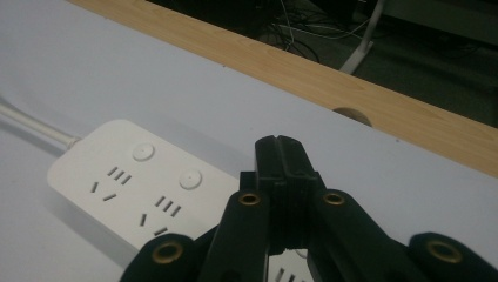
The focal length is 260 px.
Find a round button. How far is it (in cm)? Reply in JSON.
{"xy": [190, 178], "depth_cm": 16.8}
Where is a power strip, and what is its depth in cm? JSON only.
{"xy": [149, 190], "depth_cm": 16.2}
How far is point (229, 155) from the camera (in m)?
0.219
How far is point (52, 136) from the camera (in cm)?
20.1
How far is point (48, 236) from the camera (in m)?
0.171
